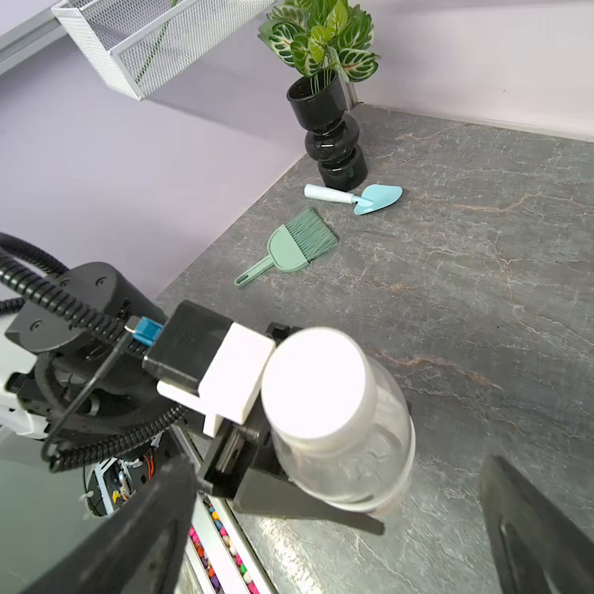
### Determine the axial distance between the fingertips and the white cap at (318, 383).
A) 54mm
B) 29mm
B

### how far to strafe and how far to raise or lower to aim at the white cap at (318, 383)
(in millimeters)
left: 7mm, then up: 7mm

